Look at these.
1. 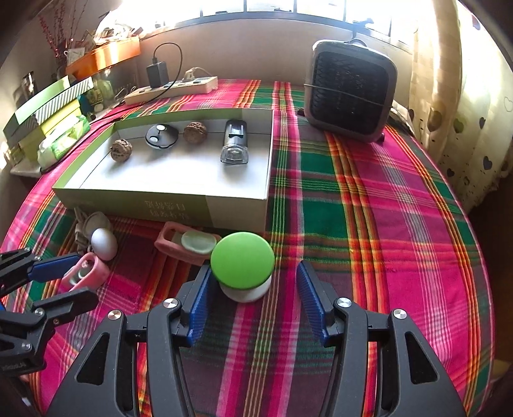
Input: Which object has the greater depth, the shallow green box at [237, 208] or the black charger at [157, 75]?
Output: The black charger.
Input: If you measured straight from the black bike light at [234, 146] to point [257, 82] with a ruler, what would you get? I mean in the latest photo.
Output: 36.6 cm.
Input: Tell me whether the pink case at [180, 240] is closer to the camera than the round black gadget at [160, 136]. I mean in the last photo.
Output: Yes.
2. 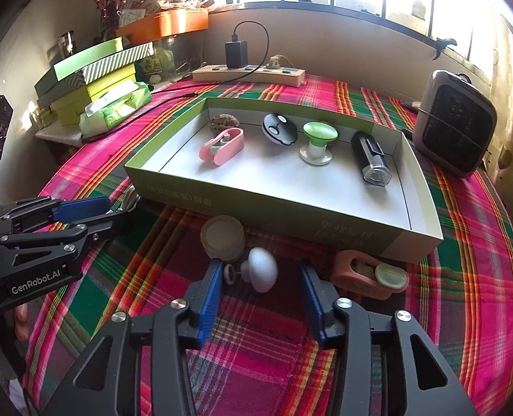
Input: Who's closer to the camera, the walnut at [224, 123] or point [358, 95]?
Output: The walnut at [224, 123].
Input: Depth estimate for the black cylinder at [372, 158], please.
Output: 16.7 cm.
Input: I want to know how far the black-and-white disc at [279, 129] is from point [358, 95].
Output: 29.9 cm.
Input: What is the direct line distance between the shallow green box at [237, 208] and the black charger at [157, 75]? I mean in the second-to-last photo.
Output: 46.4 cm.
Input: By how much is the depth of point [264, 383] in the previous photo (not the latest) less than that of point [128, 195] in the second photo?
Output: 7.7 cm.
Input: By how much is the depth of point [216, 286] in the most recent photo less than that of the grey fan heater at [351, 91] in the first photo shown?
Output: 8.8 cm.
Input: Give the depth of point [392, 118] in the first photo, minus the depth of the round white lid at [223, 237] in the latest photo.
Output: 19.7 cm.
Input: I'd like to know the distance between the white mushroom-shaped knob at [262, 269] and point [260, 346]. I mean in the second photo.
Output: 4.5 cm.
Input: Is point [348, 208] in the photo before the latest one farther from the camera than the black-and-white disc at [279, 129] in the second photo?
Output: No.
